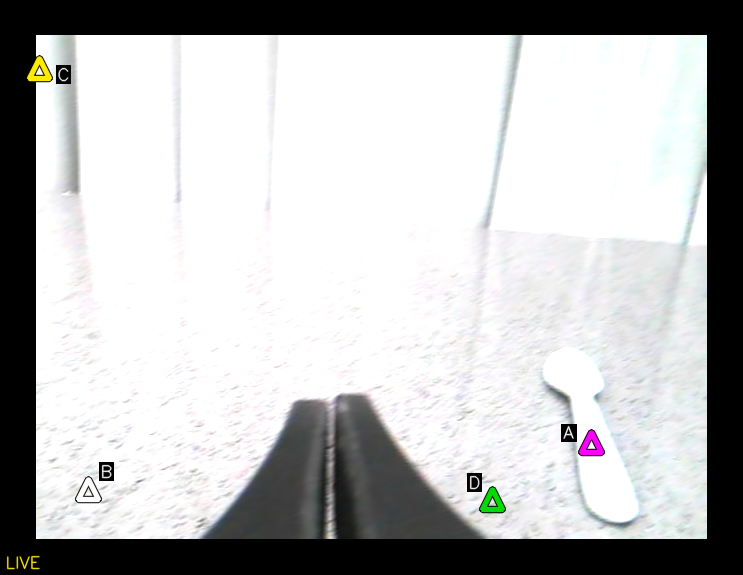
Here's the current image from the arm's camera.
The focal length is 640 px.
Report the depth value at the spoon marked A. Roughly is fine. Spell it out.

Thirty-five centimetres.

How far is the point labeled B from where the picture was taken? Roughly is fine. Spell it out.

Twenty-nine centimetres.

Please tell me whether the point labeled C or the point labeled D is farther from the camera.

The point labeled C.

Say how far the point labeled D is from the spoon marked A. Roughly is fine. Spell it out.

Seven centimetres.

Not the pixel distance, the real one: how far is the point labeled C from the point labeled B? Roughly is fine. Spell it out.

Sixty-seven centimetres.

